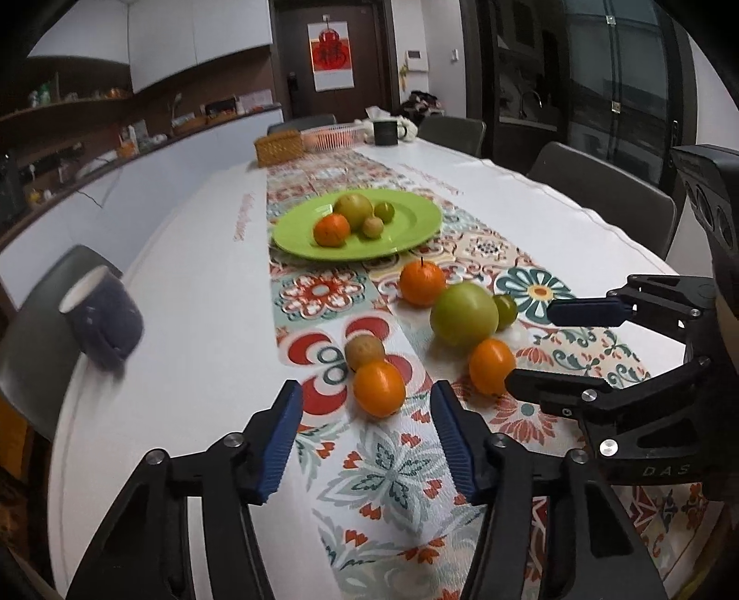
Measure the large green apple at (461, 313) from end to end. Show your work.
True size: about 4.2 cm
Endpoints: (447, 288), (479, 342)
Size in pixels = sqrt((479 - 447)^2 + (342 - 288)^2) = 63 px
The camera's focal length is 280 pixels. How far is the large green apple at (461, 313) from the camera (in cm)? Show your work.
Depth = focal length * true size / size in pixels = 280 * 4.2 / 63 = 18.7 cm
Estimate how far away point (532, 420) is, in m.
0.155
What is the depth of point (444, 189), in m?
0.475
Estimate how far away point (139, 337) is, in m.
0.241
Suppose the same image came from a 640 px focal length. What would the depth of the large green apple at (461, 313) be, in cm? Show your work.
Depth = focal length * true size / size in pixels = 640 * 4.2 / 63 = 42.7 cm
